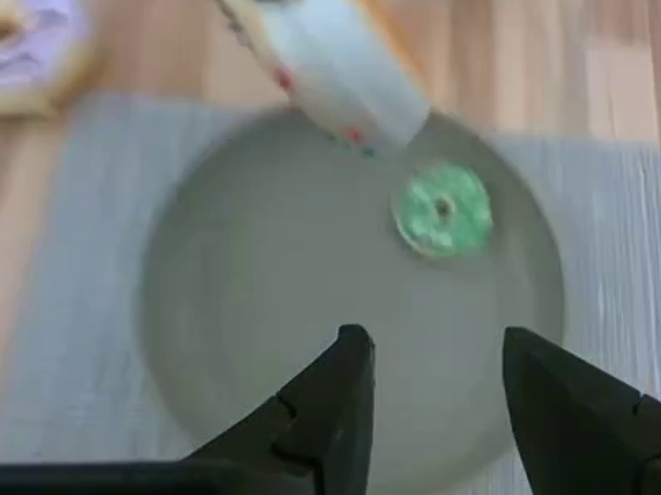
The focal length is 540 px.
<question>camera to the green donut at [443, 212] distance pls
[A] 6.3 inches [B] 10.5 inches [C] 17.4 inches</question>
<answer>B</answer>
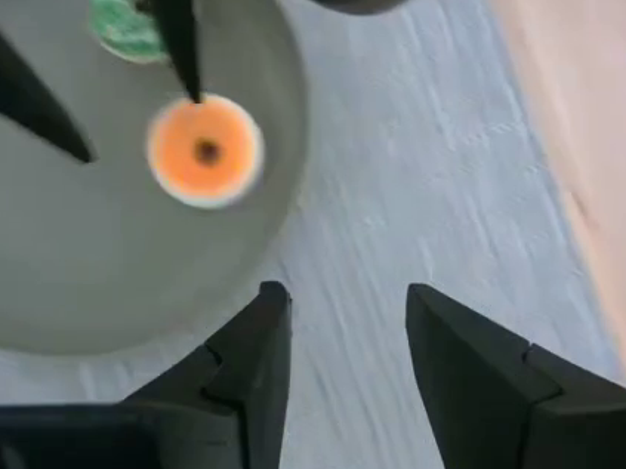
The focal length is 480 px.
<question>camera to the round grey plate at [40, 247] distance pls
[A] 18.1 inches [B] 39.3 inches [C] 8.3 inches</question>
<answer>C</answer>
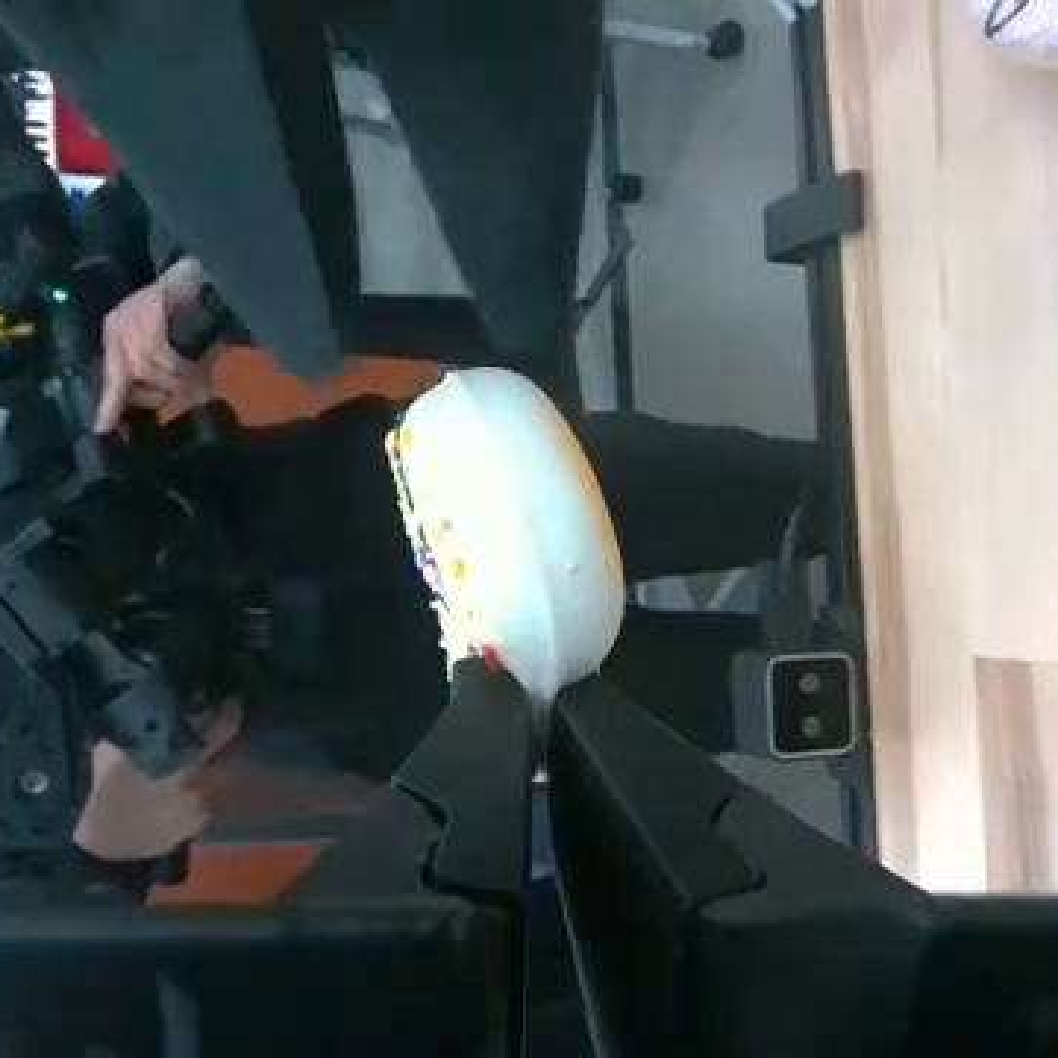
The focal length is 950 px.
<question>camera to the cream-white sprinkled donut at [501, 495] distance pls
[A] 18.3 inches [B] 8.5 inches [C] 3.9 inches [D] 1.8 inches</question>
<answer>C</answer>
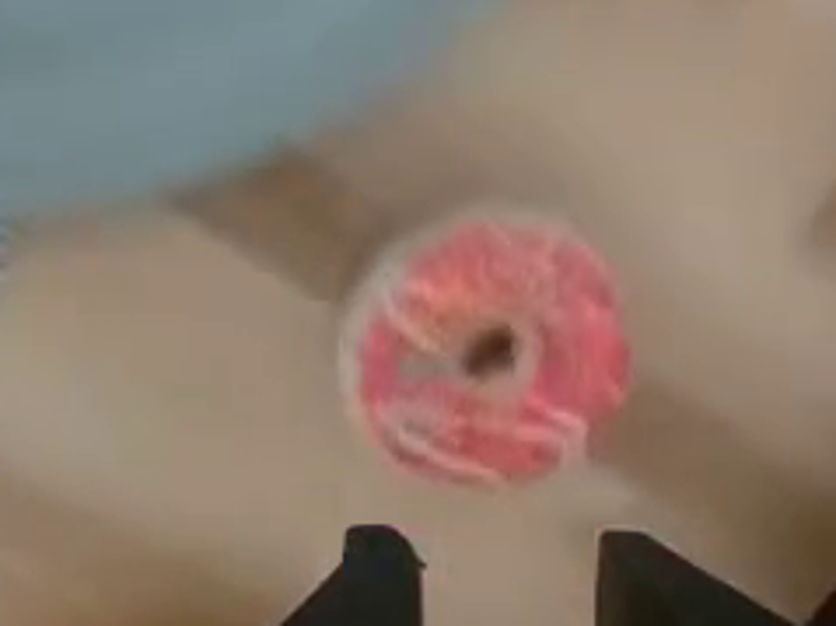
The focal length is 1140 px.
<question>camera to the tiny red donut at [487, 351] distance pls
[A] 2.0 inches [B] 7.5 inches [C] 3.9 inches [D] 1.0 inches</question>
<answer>B</answer>
